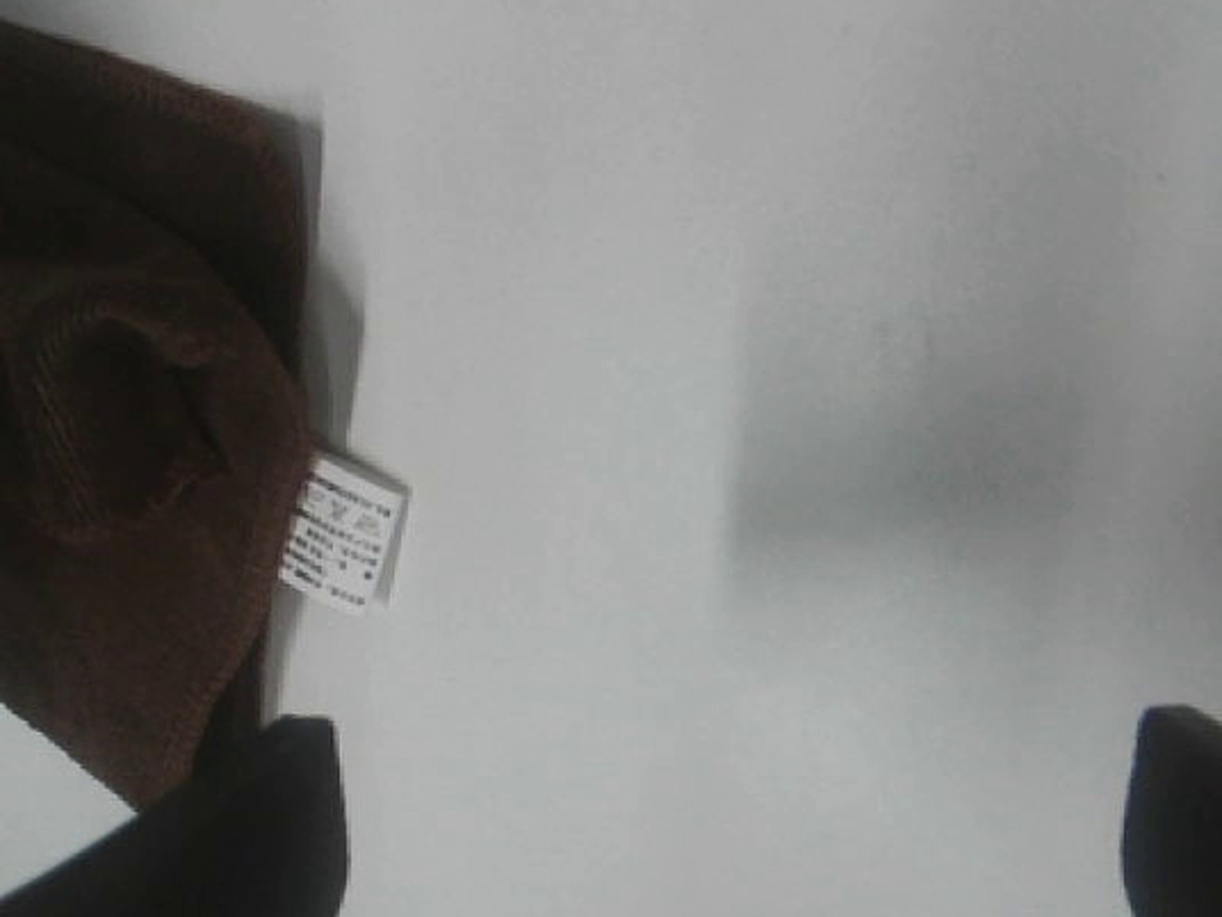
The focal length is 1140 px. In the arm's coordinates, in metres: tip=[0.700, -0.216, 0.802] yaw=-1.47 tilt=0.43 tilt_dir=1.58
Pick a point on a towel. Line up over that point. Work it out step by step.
Towel: at (137, 448)
Spot straight below the gripper: (891, 585)
Error right in the picture: about -0.142 m
Error up in the picture: about 0.007 m
Picture right, in the arm's axes = (cos(yaw), sin(yaw)) = (cos(-1.47), sin(-1.47)) = (0.101, -0.995)
Picture up, in the arm's axes = (-sin(yaw), cos(yaw)) = (0.995, 0.101)
Move = error right * picture right + error up * picture up = -0.142 * (0.101, -0.995) + 0.007 * (0.995, 0.101) = (-0.007, 0.142) m
Target = tip + move = (0.700, -0.216) + (-0.007, 0.142) = (0.693, -0.074) m
Length of the move = sqrt((-0.007)^2 + 0.142^2) = 0.142 m
Lined up to begin with (within 0.02 m)? 0.142 >= 0.02, so no
